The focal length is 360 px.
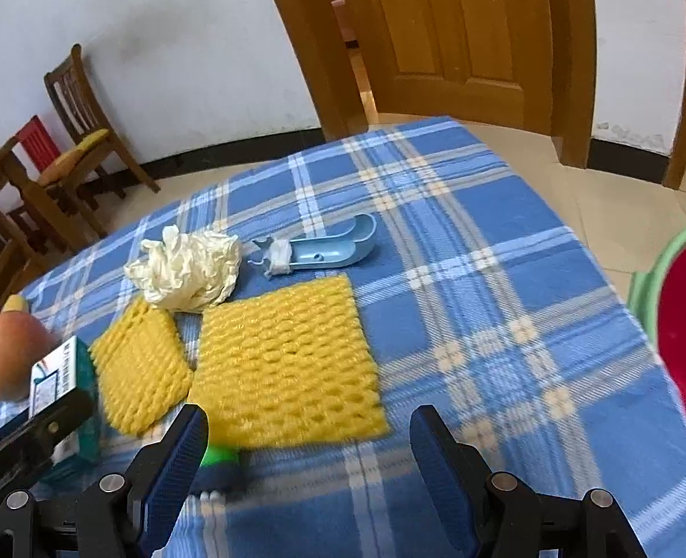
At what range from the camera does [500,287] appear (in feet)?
0.538

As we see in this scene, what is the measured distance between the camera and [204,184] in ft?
4.949

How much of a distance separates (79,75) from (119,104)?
0.934 feet

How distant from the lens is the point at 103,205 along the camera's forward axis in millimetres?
1776

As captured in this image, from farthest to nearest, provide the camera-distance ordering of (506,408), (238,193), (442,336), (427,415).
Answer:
1. (238,193)
2. (442,336)
3. (506,408)
4. (427,415)

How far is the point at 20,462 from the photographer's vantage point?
78mm

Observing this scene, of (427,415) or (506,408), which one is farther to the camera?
(506,408)

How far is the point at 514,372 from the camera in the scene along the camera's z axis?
0.441ft

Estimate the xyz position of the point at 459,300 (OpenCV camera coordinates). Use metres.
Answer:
(0.056, 0.010, 0.165)

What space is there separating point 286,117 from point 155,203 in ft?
2.569

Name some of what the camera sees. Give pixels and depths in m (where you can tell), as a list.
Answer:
- large yellow foam net (289, 364)
- smaller yellow foam net (141, 367)
- crumpled white tissue (187, 269): 0.179 m

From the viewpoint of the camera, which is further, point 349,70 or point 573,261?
point 349,70

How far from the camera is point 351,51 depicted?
4.619 ft

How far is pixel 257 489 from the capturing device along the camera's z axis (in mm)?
125

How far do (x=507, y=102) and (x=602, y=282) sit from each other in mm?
1333

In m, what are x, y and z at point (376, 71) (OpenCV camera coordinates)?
(0.160, -0.890, 1.348)

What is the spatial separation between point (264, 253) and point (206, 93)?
4.554ft

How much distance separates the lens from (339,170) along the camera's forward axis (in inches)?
10.36
